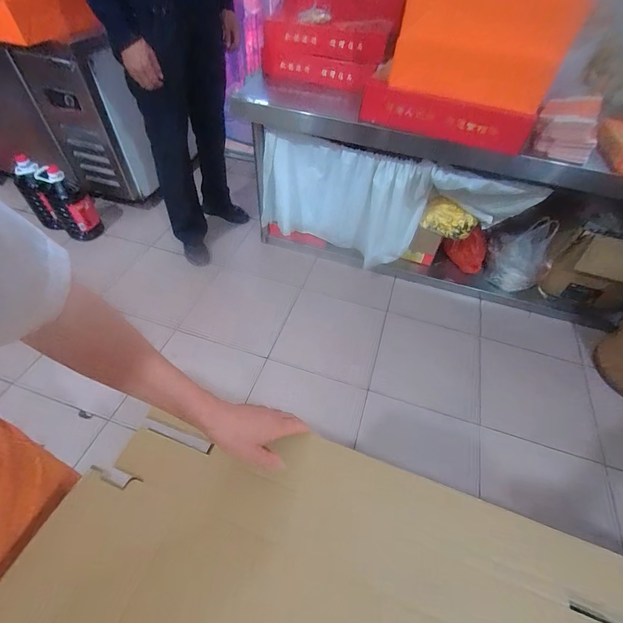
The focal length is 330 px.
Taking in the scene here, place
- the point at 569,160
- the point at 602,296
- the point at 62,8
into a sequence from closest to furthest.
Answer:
the point at 569,160
the point at 62,8
the point at 602,296

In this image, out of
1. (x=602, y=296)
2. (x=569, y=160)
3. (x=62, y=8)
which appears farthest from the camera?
(x=602, y=296)

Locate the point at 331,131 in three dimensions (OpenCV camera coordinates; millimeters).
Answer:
(76, -669, 1238)

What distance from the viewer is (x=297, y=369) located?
1.351 m

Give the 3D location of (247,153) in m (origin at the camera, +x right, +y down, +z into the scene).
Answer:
(-0.453, -1.109, 2.342)

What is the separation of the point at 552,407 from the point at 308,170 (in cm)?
148.2

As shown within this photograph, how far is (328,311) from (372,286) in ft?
0.846

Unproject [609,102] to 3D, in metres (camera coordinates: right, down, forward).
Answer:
(1.253, -0.877, 1.401)

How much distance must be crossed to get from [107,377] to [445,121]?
115.2 cm

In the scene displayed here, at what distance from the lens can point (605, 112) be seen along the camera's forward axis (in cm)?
143.0

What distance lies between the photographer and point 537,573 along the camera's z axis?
0.377 meters

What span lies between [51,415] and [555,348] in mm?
2009

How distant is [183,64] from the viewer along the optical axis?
1.395 metres

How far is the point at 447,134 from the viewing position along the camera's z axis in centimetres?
107.9

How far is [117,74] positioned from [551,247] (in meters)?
1.980

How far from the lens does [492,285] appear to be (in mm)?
1617

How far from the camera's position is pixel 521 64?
1106mm

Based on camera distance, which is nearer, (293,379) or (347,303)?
(293,379)

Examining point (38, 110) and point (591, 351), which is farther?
point (38, 110)

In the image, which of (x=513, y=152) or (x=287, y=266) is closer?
(x=513, y=152)

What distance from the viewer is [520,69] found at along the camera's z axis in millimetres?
1120

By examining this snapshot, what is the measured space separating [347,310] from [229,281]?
2.030 feet

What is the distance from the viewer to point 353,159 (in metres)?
1.308
